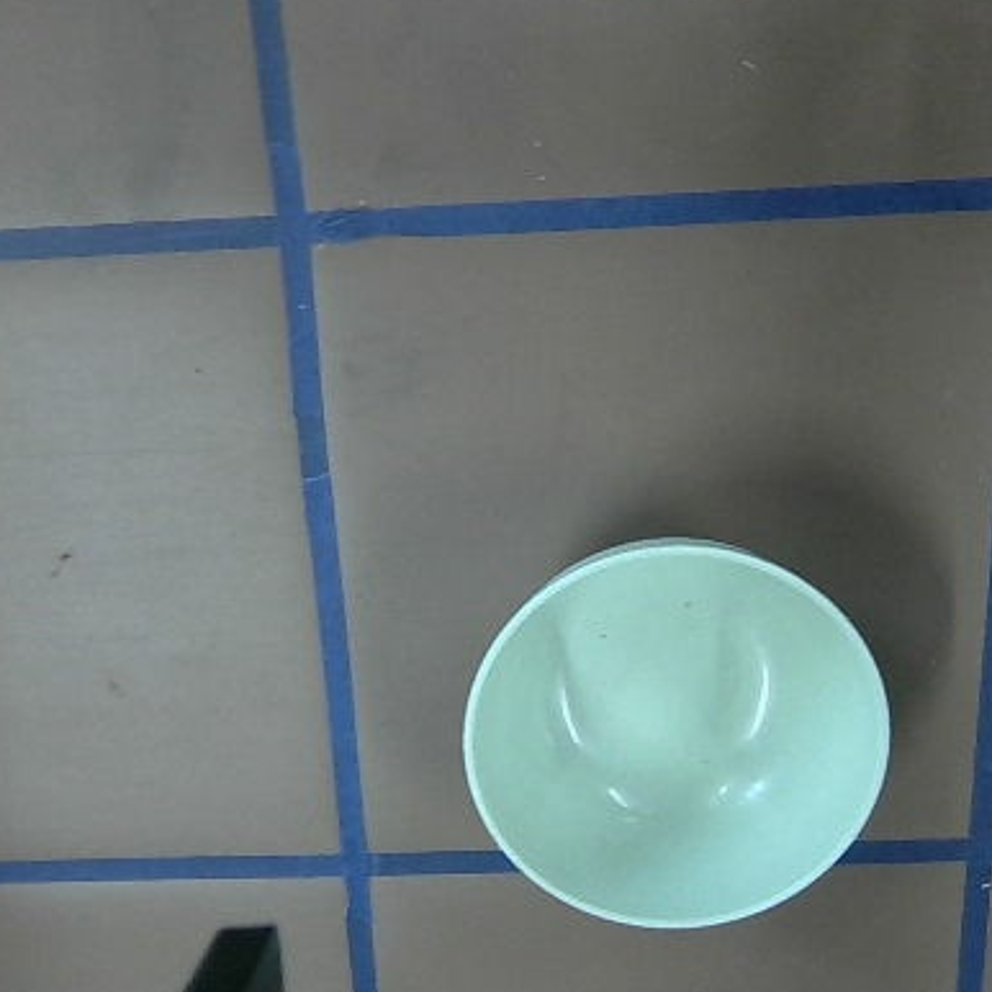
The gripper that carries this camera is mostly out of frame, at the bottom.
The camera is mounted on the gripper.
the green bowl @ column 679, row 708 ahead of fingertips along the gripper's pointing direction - 27 centimetres
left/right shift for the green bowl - Right by 3 centimetres
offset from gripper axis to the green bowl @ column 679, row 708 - Right by 3 centimetres / down by 4 centimetres
